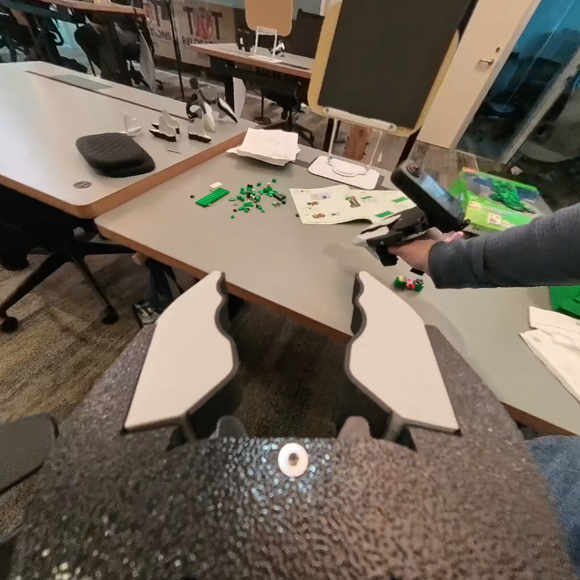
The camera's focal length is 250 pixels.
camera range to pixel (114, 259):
1.3 m
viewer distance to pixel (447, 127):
3.3 m
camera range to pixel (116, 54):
2.6 m
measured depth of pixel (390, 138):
3.4 m
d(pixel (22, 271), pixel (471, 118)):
4.6 m
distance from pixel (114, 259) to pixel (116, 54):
2.7 m
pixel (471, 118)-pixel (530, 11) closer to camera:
Pixel (530, 11)
